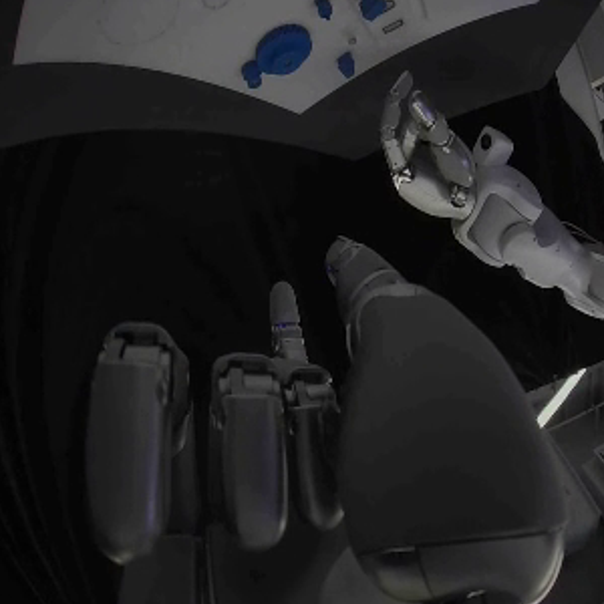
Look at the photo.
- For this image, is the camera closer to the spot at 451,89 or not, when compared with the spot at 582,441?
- Yes
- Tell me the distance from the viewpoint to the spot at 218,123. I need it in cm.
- 37.3cm
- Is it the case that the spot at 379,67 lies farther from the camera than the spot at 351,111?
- No
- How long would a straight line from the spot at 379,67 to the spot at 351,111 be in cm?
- 14.2cm
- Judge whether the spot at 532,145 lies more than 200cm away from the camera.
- No
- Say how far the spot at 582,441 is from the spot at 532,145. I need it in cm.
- 266.1cm
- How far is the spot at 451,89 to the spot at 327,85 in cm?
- 31.2cm
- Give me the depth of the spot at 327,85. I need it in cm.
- 36.9cm
